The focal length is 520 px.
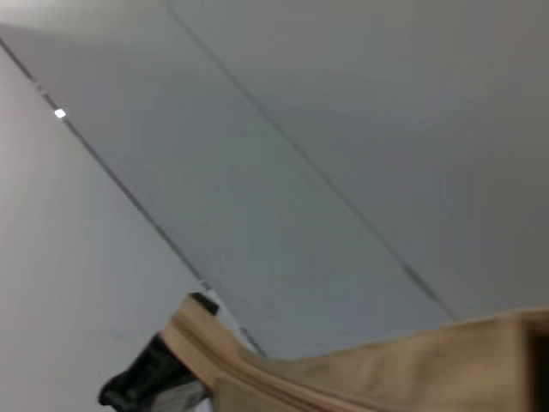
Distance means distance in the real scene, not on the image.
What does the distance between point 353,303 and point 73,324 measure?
0.447 m

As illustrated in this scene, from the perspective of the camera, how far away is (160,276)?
90.2 cm

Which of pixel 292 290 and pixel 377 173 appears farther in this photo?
pixel 292 290

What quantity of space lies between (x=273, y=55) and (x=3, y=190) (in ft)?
1.854

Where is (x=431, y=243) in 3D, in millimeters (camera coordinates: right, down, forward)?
(160, 38, 552)

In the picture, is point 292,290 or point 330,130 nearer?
point 330,130

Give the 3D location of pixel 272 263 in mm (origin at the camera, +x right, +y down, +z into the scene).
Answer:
(-12, 83, 759)

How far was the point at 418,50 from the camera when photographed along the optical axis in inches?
17.99

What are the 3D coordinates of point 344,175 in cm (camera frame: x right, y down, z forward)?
(7.2, -3.6, 58.5)

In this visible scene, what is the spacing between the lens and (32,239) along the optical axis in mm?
855

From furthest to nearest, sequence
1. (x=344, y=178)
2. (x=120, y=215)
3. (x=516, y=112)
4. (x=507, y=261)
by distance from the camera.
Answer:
(x=120, y=215), (x=344, y=178), (x=507, y=261), (x=516, y=112)

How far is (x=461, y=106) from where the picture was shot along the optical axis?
457 millimetres

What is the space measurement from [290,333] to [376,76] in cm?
45.9

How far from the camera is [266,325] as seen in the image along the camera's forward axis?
853mm

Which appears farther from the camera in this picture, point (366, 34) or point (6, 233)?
point (6, 233)

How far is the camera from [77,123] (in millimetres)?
943

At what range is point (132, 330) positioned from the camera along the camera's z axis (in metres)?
0.847

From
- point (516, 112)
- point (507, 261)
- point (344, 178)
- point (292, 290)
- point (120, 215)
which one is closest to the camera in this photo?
point (516, 112)

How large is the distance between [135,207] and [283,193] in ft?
1.250

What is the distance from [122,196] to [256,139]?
394 mm

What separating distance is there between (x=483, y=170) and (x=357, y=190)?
0.148m

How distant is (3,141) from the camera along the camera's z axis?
0.911 m

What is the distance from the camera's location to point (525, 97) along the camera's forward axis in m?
0.419
